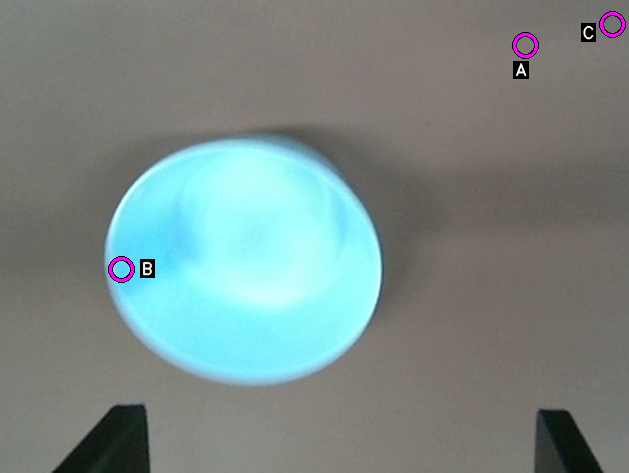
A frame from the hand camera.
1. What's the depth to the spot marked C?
10.9 inches
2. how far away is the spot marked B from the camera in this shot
12.0 inches
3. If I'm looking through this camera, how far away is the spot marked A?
11.2 inches
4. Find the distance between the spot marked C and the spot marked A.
1.6 inches
